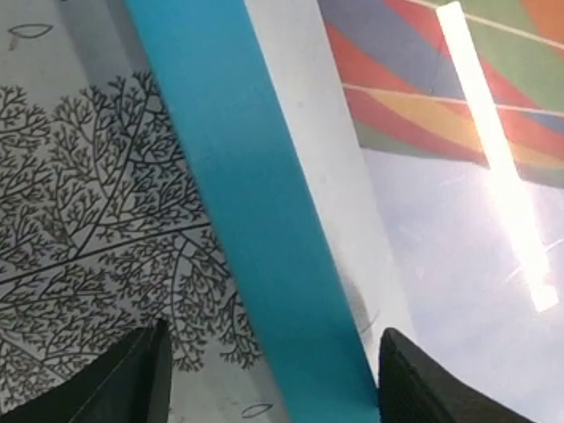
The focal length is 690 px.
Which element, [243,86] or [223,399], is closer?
[243,86]

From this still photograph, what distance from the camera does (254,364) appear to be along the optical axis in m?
0.157

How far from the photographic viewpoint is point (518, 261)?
0.546 ft

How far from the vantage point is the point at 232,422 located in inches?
6.23

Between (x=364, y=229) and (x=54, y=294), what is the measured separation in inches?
2.74

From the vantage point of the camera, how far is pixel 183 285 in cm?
15.0

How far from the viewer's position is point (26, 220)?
0.463 feet

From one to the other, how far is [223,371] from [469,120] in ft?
0.264

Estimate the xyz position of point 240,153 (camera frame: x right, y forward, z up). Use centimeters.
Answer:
(-0.8, 13.7, 1.1)

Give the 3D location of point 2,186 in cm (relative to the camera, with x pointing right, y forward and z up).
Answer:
(-5.7, 13.9, 0.5)

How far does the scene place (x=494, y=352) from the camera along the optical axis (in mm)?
169

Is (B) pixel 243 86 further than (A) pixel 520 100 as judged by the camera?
No

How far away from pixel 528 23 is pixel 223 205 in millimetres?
81

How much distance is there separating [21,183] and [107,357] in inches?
1.75

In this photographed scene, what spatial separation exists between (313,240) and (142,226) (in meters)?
0.037

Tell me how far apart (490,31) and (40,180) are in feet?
0.338

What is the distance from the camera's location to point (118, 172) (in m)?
0.143

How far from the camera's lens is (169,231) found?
148 millimetres

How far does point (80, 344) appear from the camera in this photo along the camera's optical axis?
0.148 meters

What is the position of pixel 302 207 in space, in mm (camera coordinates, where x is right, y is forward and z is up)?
(4, 141, 1)
